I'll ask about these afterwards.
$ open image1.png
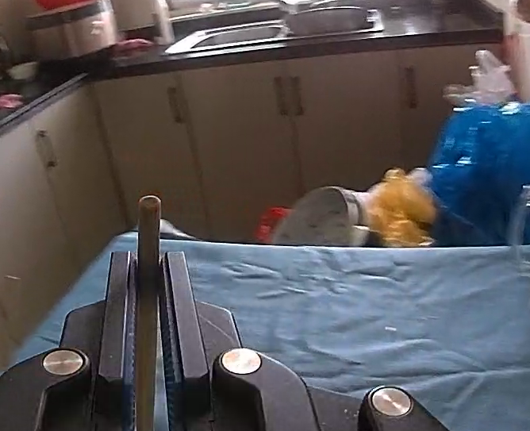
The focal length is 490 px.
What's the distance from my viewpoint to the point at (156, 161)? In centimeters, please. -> 176
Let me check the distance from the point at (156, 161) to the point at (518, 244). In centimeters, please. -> 145
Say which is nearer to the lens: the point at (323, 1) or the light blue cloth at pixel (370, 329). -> light blue cloth at pixel (370, 329)
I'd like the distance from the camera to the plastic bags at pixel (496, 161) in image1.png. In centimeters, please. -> 73
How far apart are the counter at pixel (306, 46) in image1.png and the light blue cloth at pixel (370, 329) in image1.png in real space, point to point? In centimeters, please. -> 110
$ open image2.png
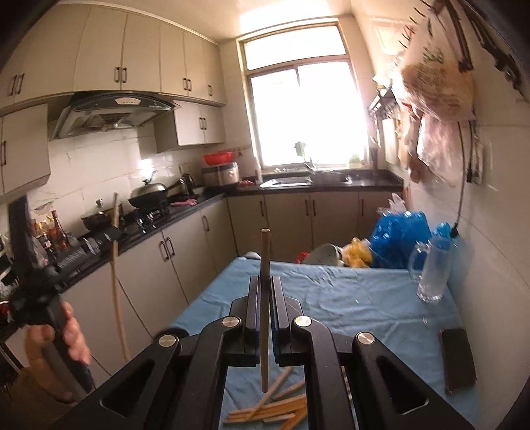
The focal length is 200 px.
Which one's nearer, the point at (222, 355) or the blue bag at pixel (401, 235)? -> point at (222, 355)
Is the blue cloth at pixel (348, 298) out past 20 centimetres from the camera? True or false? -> true
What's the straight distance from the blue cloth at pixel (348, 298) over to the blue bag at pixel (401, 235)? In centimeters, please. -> 38
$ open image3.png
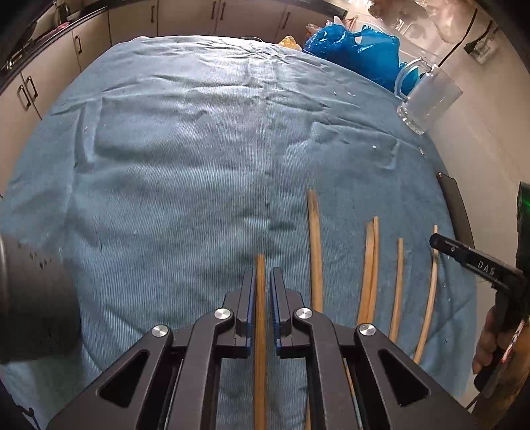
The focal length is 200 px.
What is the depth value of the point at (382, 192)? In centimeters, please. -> 19
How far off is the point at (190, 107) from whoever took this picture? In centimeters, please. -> 17
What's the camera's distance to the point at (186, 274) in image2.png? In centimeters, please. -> 131
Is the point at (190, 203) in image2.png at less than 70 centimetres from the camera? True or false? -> false
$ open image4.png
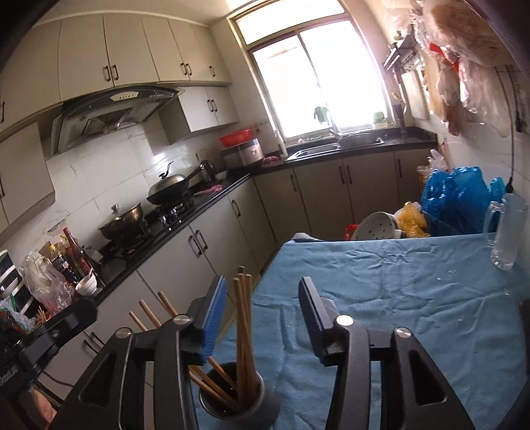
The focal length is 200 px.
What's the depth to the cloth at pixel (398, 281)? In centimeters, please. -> 33
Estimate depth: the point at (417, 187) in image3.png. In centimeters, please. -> 22
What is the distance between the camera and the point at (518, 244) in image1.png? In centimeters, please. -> 51
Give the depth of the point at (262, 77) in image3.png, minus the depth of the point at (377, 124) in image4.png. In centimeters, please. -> -121
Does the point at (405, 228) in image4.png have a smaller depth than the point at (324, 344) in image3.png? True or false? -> false
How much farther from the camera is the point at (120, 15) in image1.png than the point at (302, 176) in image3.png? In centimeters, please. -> 185
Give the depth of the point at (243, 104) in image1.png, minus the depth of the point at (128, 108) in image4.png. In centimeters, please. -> 69
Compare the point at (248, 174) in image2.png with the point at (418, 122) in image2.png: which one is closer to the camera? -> point at (418, 122) in image2.png
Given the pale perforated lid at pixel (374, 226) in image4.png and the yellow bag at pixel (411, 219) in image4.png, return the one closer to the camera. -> yellow bag
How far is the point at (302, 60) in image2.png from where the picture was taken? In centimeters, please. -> 153
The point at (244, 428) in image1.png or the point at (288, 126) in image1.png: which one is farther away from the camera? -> point at (288, 126) in image1.png
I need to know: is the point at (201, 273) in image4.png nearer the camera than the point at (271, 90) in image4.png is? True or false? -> true
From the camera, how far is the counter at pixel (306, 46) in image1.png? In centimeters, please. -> 142
